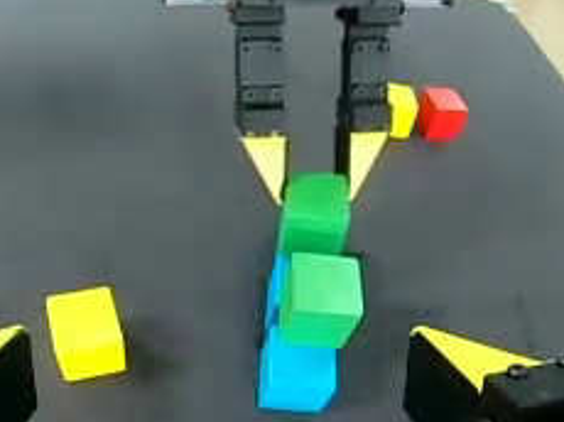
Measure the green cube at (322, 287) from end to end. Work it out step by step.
Physical span ~ 3.9 cm
Edges: (317, 347), (326, 256)
Span in pixels = sqrt((326 - 317)**2 + (347 - 256)**2) = 91 px
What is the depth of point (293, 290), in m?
0.203
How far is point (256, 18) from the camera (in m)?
0.219
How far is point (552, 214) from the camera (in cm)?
34.5
